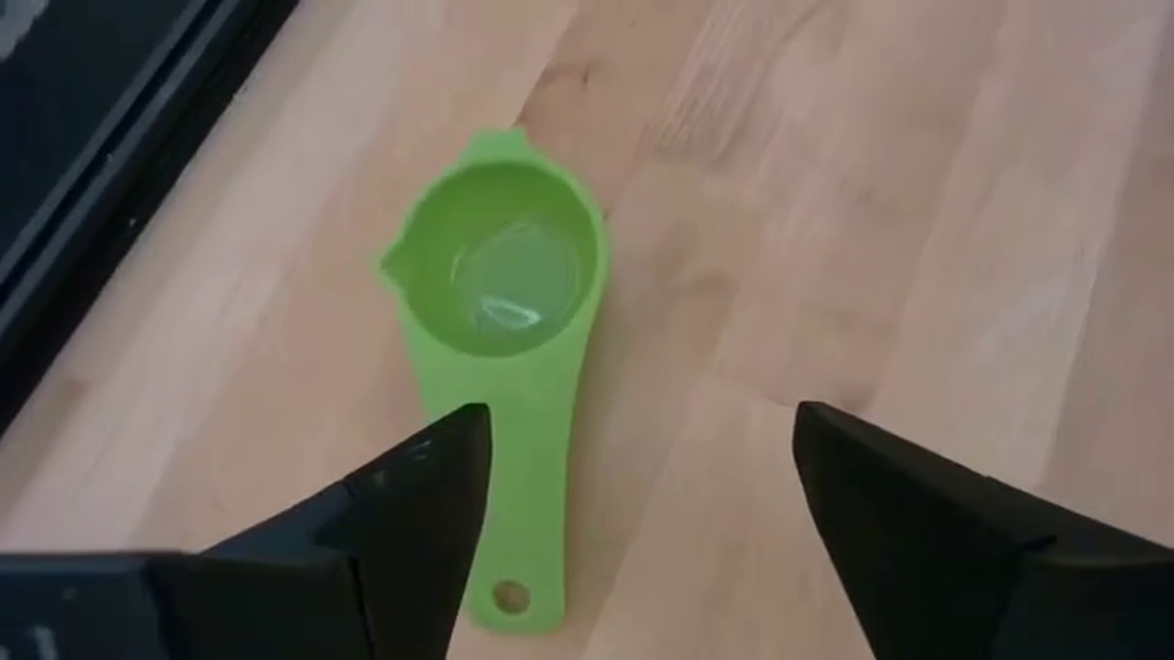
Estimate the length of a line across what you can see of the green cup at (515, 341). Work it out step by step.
Real size ≈ 11.0 cm
Opposite edges: (467, 148), (564, 534)
Apparent size = √((564 − 467)² + (534 − 148)²) = 398 px
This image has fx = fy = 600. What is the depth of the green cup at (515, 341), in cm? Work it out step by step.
Distance from the camera = focal length × real size / apparent size = 600 × 11.0 / 398 = 16.6 cm
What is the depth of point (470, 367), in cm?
15.5
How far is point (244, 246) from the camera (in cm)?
20.7
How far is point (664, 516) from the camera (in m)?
0.164
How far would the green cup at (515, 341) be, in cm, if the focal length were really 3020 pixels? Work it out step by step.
Distance from the camera = focal length × real size / apparent size = 3020 × 11.0 / 398 = 83.5 cm
